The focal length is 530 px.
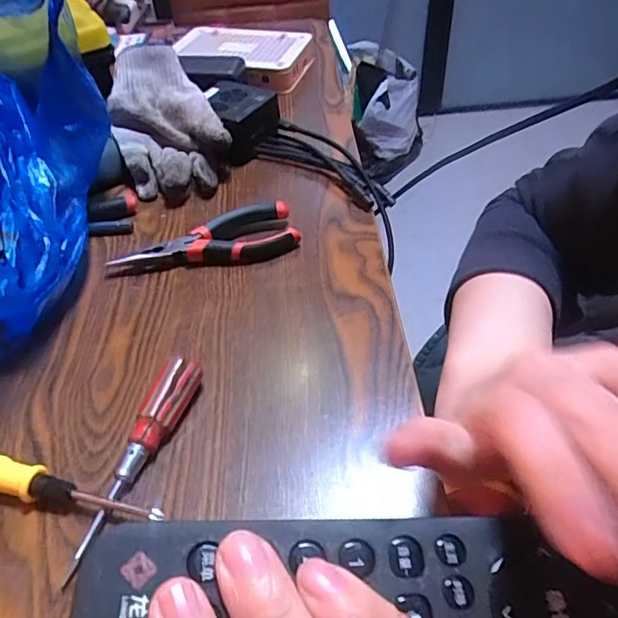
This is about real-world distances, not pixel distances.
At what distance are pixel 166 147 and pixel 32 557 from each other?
15.02 inches

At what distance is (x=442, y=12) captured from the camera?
1.707 m

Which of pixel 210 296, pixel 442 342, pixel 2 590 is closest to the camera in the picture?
pixel 2 590

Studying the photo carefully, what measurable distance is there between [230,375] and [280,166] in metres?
0.267

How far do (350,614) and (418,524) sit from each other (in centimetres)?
3.2

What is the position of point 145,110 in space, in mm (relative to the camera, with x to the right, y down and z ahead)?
(-166, -202, 534)

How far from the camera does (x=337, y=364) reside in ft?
1.219

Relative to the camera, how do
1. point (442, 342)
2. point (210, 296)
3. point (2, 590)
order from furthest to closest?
point (442, 342) > point (210, 296) > point (2, 590)

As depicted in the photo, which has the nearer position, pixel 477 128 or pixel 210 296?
pixel 210 296

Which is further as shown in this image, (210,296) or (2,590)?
(210,296)

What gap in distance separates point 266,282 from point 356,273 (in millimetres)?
75

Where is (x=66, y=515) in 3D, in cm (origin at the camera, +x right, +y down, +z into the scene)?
(-14.0, 11.9, 30.2)

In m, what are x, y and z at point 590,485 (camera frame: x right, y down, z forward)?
(0.060, 0.038, 0.112)

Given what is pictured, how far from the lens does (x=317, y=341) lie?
1.267ft

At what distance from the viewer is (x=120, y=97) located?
52.7cm

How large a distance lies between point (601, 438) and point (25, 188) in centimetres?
44.6

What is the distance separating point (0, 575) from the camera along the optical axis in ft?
0.929

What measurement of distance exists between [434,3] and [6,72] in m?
1.562

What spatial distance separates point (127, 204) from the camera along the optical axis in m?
0.501

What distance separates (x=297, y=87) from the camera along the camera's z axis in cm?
65.3

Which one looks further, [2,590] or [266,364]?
[266,364]

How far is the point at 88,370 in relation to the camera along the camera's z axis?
376 millimetres

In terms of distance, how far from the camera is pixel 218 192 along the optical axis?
1.690 ft
